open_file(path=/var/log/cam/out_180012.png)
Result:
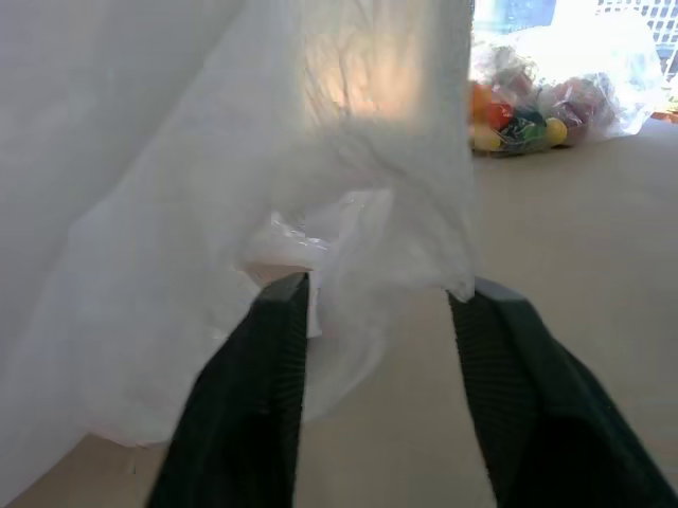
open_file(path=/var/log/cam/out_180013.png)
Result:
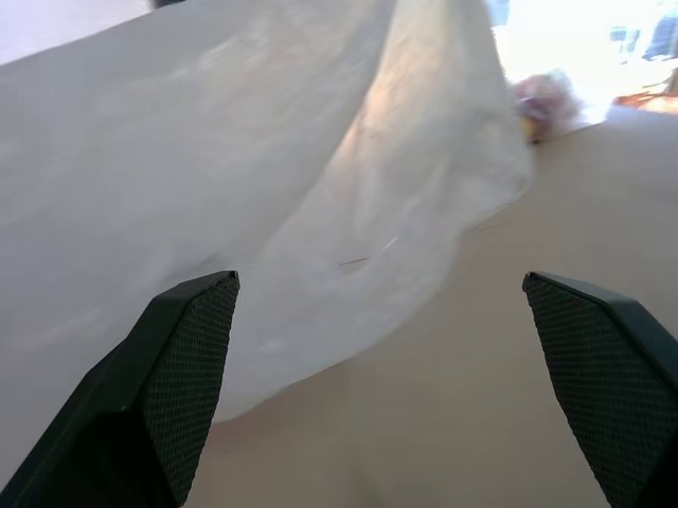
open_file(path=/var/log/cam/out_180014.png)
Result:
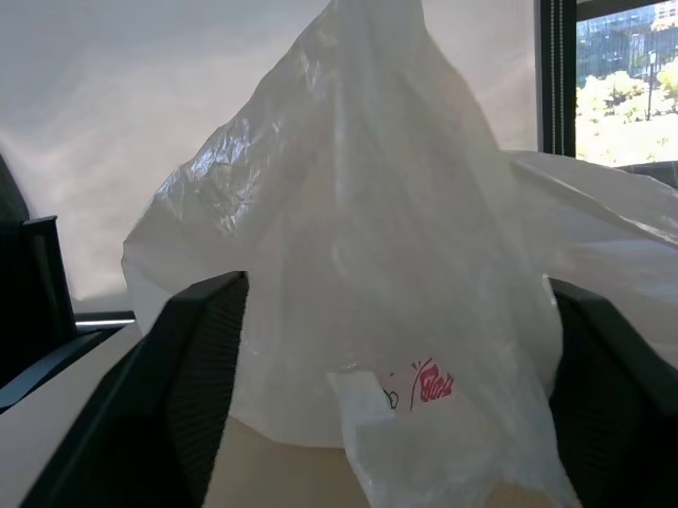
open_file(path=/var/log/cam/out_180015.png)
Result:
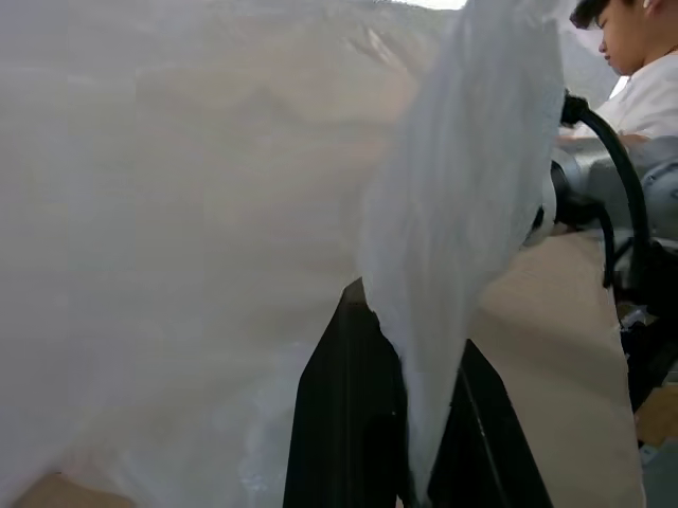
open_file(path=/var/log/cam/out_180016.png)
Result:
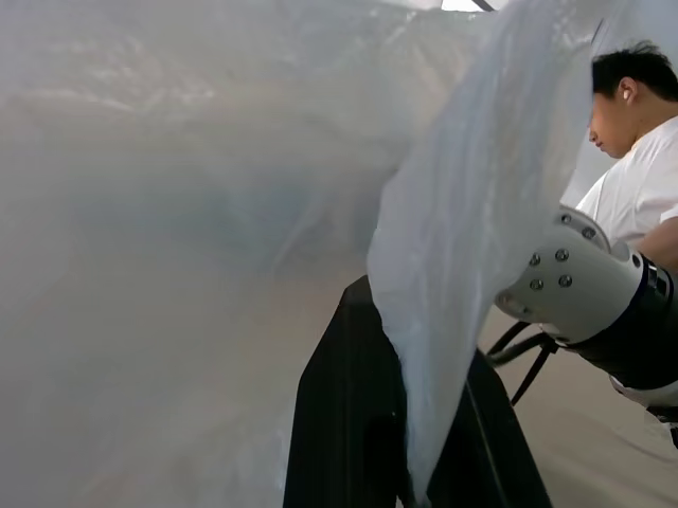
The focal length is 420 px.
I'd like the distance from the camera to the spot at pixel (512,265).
The distance between the lens and the spot at pixel (512,265) is 2.7in.
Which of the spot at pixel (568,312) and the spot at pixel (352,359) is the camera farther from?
Between the spot at pixel (568,312) and the spot at pixel (352,359), the greater distance from the camera belongs to the spot at pixel (568,312).
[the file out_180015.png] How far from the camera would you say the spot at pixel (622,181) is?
The spot at pixel (622,181) lies at roughly 9.0in from the camera.
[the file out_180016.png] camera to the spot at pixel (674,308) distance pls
The spot at pixel (674,308) is at a depth of 7.1in.
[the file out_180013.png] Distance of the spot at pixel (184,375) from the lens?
By my estimate, the spot at pixel (184,375) is 2.8in from the camera.
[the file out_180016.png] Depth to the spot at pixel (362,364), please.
The spot at pixel (362,364) sits 2.4in from the camera.
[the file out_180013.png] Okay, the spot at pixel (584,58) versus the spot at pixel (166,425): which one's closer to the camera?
Comparing the spot at pixel (584,58) with the spot at pixel (166,425), the nearer to the camera is the spot at pixel (166,425).
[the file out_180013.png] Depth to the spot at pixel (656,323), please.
The range from the camera to the spot at pixel (656,323) is 2.8in.
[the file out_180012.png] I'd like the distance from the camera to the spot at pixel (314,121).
The spot at pixel (314,121) is at a depth of 4.3in.
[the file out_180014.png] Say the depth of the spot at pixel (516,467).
By my estimate, the spot at pixel (516,467) is 2.9in from the camera.
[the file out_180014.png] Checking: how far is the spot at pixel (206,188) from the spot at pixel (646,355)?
The distance separating the spot at pixel (206,188) and the spot at pixel (646,355) is roughly 5.4in.
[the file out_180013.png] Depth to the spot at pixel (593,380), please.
The camera is separated from the spot at pixel (593,380) by 3.0in.
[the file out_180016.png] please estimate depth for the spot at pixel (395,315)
From where the picture was taken, the spot at pixel (395,315) is about 2.6in away.
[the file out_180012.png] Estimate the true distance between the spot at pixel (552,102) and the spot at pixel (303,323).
The spot at pixel (552,102) and the spot at pixel (303,323) are 22.4in apart.
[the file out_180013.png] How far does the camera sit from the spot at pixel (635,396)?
Relative to the camera, the spot at pixel (635,396) sits at a depth of 2.6in.
